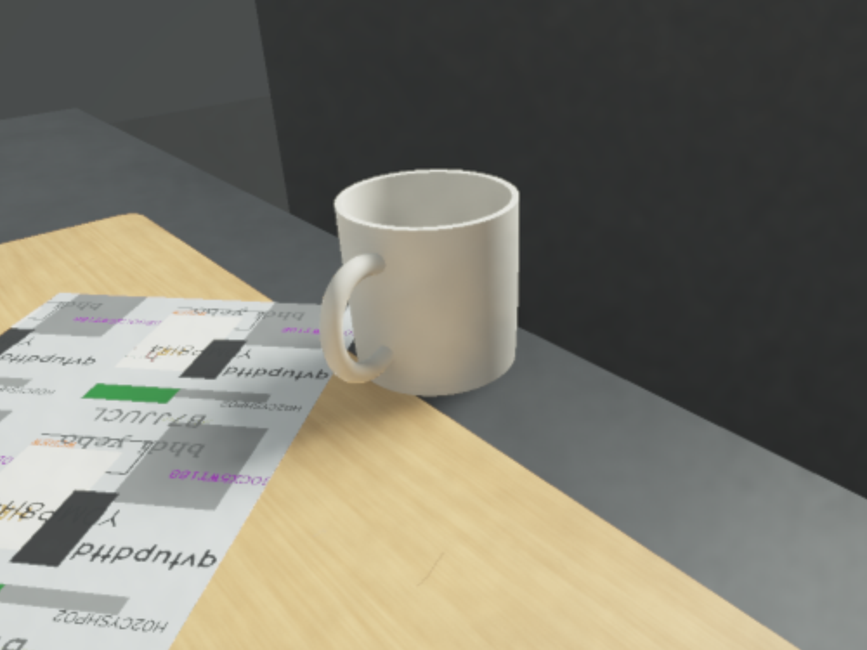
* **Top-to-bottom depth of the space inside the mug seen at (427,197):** 9 centimetres
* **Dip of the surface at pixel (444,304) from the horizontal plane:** 89°
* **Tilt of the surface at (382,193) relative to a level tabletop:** 90°
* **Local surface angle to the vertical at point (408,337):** 1°
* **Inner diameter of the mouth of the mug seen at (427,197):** 8 centimetres
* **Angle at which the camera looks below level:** 28°
